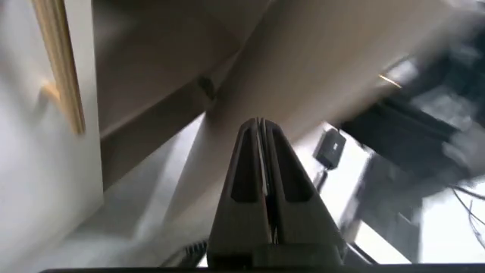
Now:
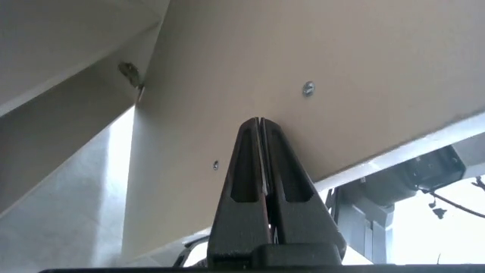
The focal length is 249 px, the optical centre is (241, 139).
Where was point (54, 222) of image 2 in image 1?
[138, 198]
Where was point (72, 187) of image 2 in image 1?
[152, 173]
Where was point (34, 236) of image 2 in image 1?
[124, 206]
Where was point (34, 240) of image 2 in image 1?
[123, 209]
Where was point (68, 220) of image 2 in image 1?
[147, 198]
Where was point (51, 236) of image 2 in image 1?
[134, 208]
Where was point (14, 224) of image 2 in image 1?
[112, 194]
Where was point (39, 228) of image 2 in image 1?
[127, 200]
